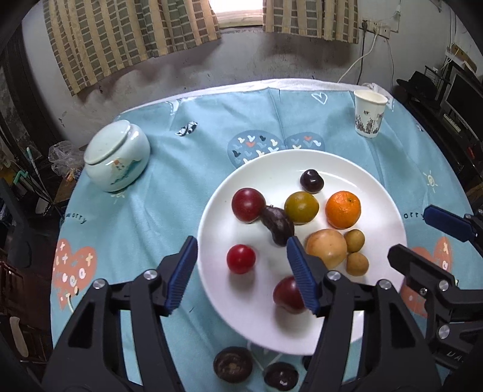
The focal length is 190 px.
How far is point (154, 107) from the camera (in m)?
0.436
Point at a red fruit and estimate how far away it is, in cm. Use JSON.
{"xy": [289, 295], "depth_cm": 14.3}
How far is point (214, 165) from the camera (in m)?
0.290
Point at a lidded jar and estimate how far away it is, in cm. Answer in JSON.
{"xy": [116, 155], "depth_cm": 24.1}
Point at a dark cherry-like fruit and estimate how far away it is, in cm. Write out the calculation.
Pixel: (311, 181)
Endpoints: (303, 172), (319, 191)
Size in pixels = √((319 - 303)² + (191 - 172)²) = 25 px
Actual size ≈ 3.3 cm
Depth = focal length × actual size / size in pixels = 190 × 3.3 / 25 = 25.1 cm
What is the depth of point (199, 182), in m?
0.273
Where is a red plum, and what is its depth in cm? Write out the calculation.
Pixel: (248, 204)
Endpoints: (238, 219), (255, 189)
Size in pixels = √((255 - 238)² + (219 - 189)²) = 34 px
Actual size ≈ 4.0 cm
Depth = focal length × actual size / size in pixels = 190 × 4.0 / 34 = 22.4 cm
